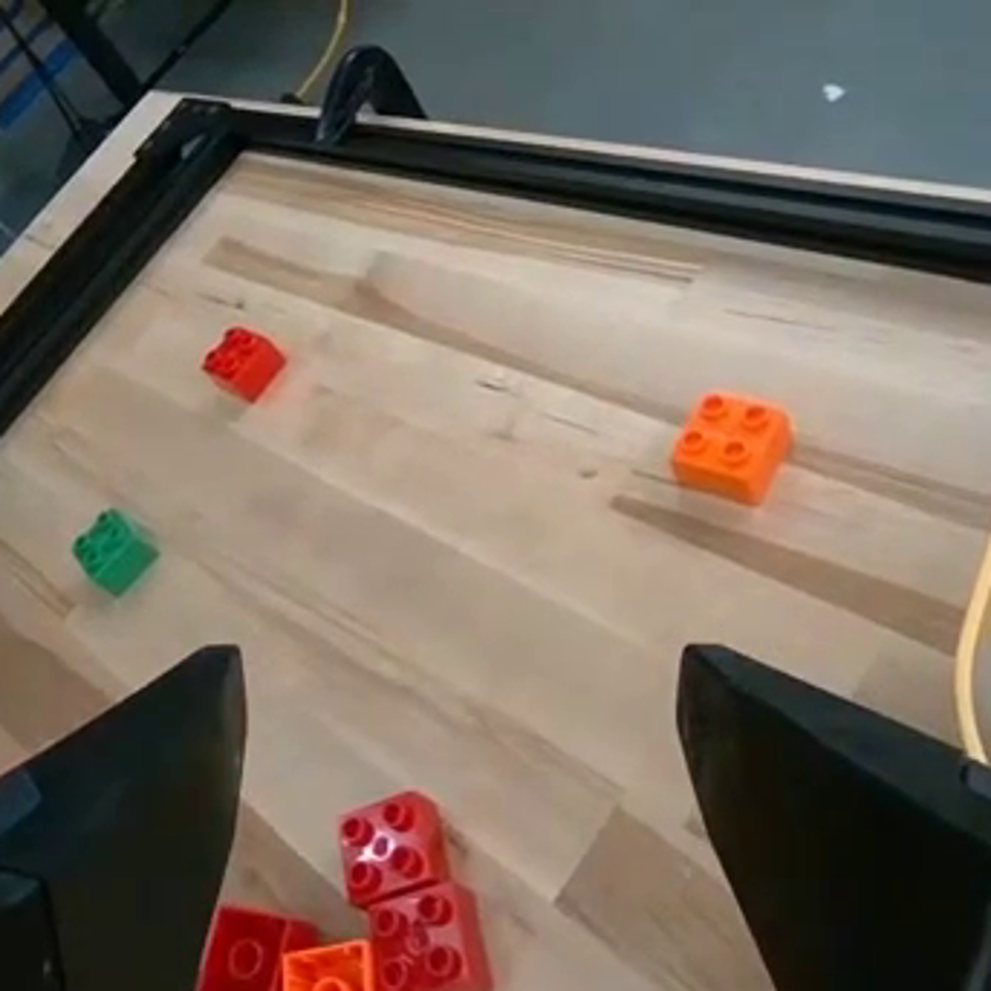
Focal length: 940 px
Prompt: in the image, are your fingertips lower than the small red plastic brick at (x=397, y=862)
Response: No.

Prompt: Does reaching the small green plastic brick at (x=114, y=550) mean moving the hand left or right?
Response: I'd say left.

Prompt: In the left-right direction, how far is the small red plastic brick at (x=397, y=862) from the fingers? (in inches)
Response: Approximately 0.3 inches to the left.

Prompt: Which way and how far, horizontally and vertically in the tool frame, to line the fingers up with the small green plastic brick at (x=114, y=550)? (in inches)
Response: The alignment correction needed for the small green plastic brick at (x=114, y=550) in the gripper's frame is 5.8 inches to the left and 4.8 inches down.

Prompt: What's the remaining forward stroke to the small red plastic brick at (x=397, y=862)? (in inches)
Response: The small red plastic brick at (x=397, y=862) is 6.3 inches ahead.

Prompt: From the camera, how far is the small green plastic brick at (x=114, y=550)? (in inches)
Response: It's roughly 18.5 inches from the lens.

